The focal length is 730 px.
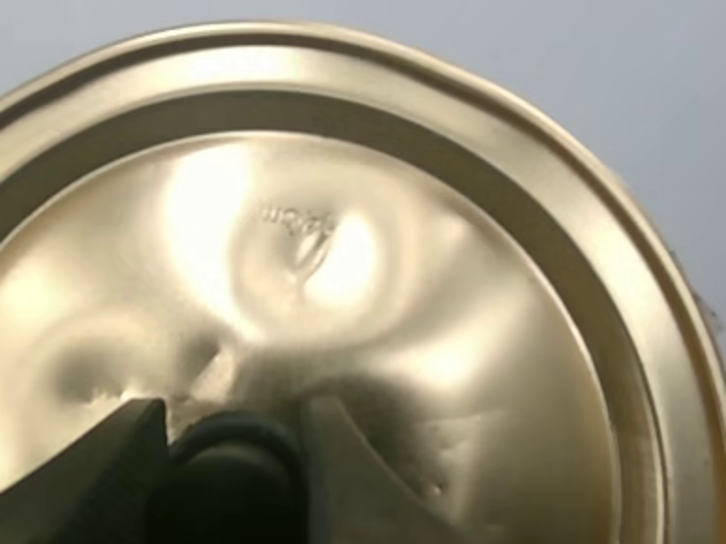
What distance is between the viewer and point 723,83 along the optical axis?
306 mm

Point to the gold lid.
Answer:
(263, 239)

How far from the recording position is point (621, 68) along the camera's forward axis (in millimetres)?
304

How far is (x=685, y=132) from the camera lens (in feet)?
1.000

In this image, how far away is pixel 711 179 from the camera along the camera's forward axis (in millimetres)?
305

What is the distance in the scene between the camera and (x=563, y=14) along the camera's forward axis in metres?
0.303

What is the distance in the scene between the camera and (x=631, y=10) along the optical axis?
0.305m

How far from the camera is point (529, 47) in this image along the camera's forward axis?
30.2 centimetres

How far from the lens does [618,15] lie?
1.000 feet
